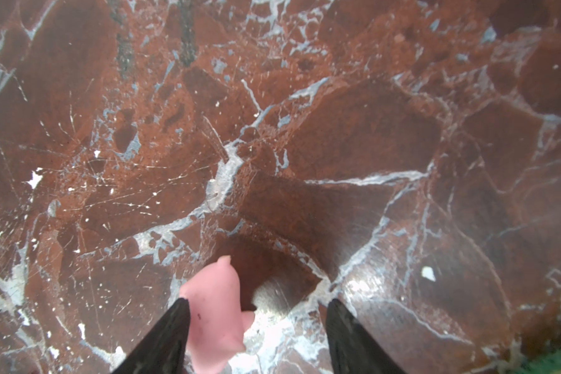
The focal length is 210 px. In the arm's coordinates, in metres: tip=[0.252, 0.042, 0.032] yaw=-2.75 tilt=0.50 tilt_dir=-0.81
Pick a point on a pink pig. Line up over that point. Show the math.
Pink pig: pixel (216, 310)
Where the gripper would land: (262, 282)
Error right in the picture ≈ -0.019 m
Error up in the picture ≈ -0.006 m
Picture right, in the arm's axes = (cos(yaw), sin(yaw)) = (cos(-2.75), sin(-2.75)) = (-0.924, -0.382)
Picture up, in the arm's axes = (-sin(yaw), cos(yaw)) = (0.382, -0.924)
Move = error right × picture right + error up × picture up = -0.019 × (-0.924, -0.382) + (-0.006) × (0.382, -0.924) = (0.015, 0.013) m
New position = tip + move = (0.252, 0.042) + (0.015, 0.013) = (0.267, 0.055) m
Distance to move = √(0.015² + 0.013²) = 0.01985 m
Lined up already (within 0.02 m)? 0.01985 < 0.02, so yes
